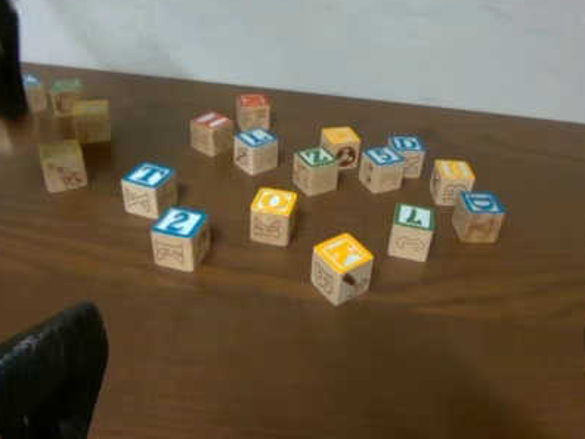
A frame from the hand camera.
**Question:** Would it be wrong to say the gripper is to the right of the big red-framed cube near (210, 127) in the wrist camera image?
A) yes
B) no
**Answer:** B

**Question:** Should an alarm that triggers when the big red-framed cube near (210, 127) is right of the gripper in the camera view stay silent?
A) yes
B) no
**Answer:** A

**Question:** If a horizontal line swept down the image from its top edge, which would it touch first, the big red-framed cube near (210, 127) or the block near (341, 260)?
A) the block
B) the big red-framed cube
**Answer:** B

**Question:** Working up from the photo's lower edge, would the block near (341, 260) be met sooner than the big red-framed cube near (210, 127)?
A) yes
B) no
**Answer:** A

